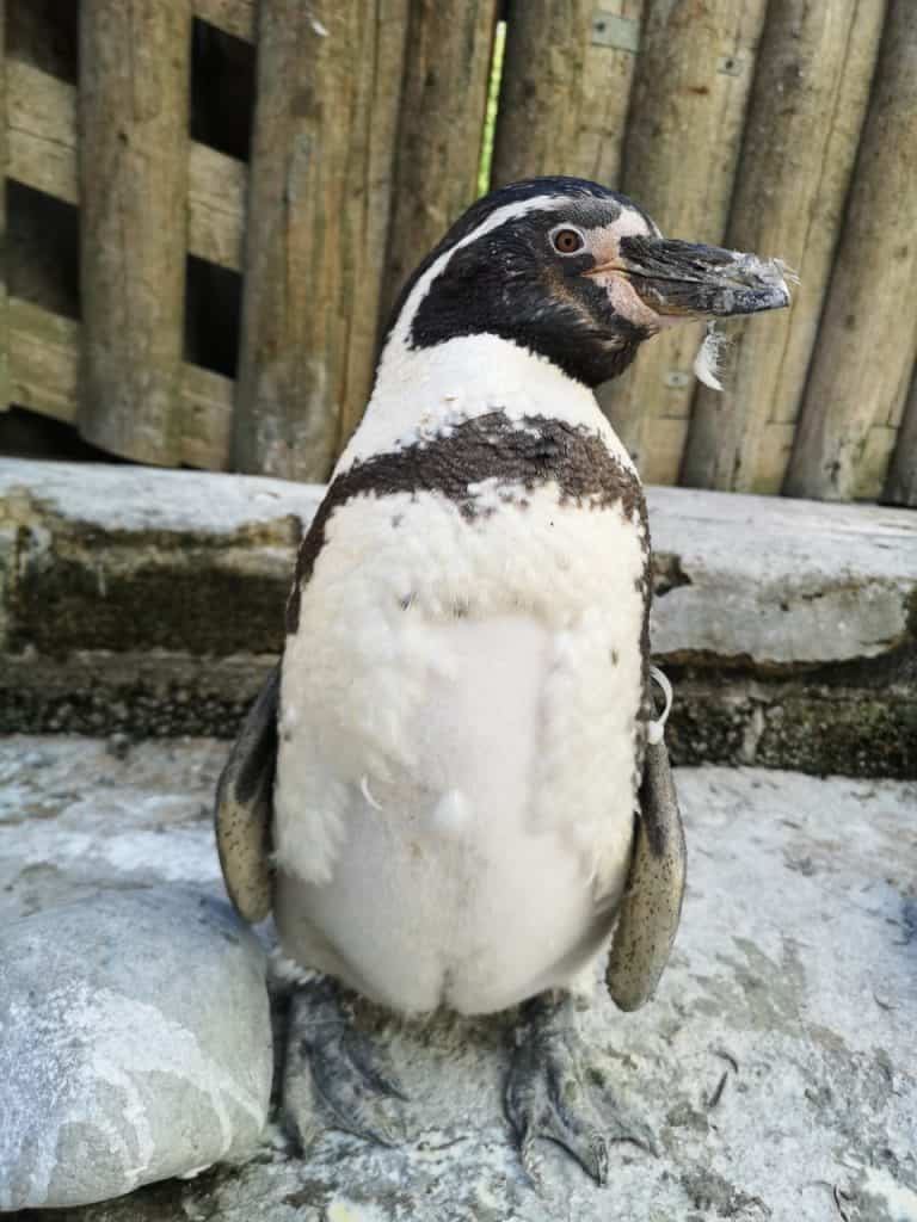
Query: The spot at [154, 987] and the spot at [812, 976]: which is further from the camera?
Result: the spot at [812, 976]
Query: The spot at [524, 378] is less than 0.43 m from camera, true? Reply YES or NO.
Result: NO
Query: Find the depth of the humboldt penguin located at [480, 668]. Use metres.
Result: 0.685 m
Query: Looking at this photo, what's the depth of the spot at [400, 919] in metres?
Result: 0.733 m
Query: Taking depth into account, what's the distance between the humboldt penguin located at [480, 668] and the spot at [524, 378] in metres?
Result: 0.149 m
Query: Say how far the spot at [812, 976] is from the spot at [154, 987]. Use metres.
Result: 0.440 m
